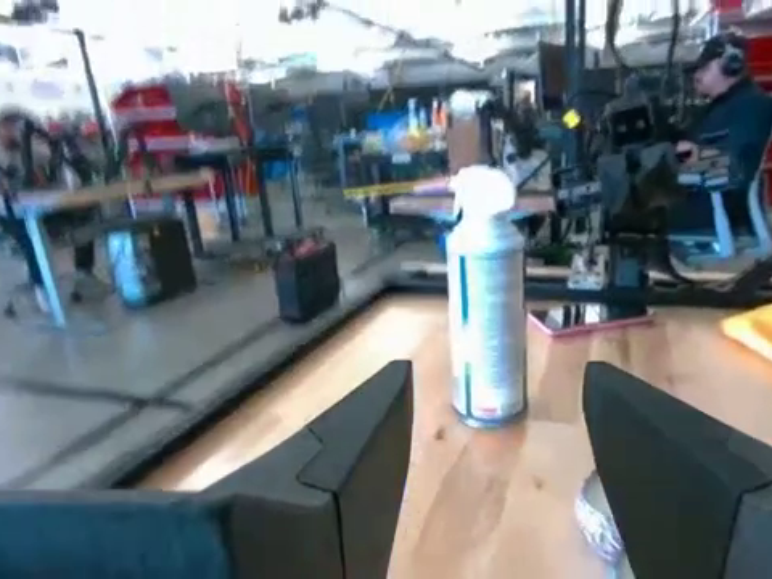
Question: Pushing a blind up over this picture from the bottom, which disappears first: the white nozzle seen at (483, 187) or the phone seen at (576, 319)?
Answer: the phone

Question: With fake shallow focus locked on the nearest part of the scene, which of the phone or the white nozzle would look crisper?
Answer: the white nozzle

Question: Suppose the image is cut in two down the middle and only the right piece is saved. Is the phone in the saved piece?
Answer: yes

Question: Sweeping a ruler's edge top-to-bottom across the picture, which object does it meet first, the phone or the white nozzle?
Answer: the white nozzle

